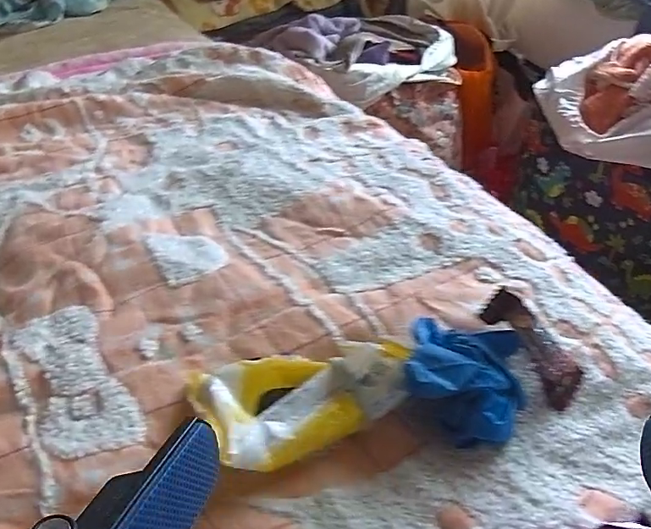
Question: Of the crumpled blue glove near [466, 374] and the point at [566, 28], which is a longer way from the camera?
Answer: the point at [566, 28]

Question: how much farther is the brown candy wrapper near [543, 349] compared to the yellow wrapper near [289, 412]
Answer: around 4.3 cm

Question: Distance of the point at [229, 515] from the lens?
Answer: around 18.3 cm

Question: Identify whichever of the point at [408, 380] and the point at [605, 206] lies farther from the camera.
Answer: the point at [605, 206]

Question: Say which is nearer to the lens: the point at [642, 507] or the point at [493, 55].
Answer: the point at [642, 507]

